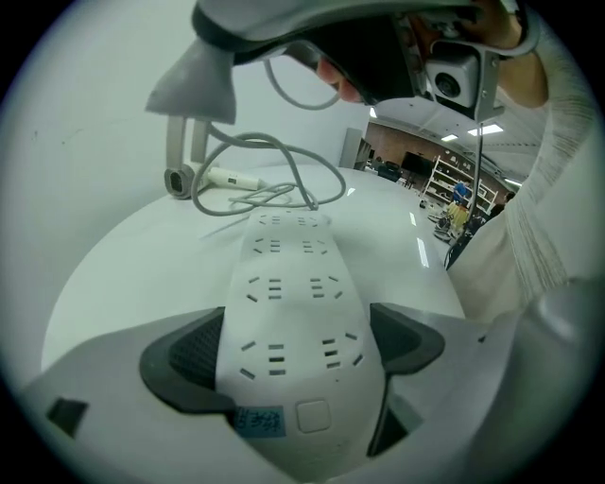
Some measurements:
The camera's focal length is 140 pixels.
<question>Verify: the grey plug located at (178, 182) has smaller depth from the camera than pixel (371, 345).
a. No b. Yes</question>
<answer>a. No</answer>
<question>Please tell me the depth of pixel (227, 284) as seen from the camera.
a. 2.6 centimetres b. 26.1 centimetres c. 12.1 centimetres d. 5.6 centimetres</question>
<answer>c. 12.1 centimetres</answer>
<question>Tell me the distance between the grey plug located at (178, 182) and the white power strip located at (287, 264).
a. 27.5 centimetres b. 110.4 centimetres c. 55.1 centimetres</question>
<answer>a. 27.5 centimetres</answer>
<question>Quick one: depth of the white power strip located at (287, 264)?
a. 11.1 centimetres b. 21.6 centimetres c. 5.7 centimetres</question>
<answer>a. 11.1 centimetres</answer>
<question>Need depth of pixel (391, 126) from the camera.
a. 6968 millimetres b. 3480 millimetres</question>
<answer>b. 3480 millimetres</answer>
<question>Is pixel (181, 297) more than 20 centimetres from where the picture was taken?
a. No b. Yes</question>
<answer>a. No</answer>
